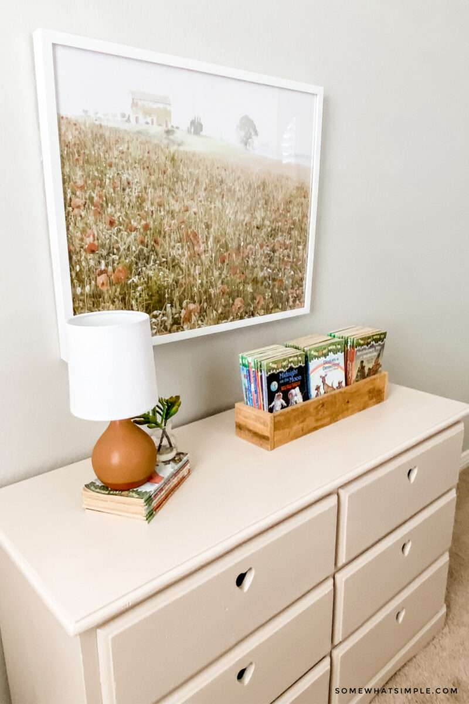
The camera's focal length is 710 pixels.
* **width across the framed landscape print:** 0.9 m.
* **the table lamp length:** 0.3 m.
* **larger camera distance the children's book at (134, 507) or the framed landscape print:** The framed landscape print.
